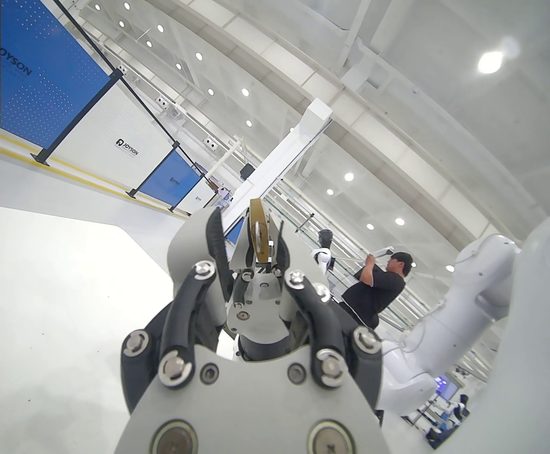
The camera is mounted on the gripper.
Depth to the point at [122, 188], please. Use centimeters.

307.7 cm

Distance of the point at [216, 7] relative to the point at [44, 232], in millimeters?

5525 mm

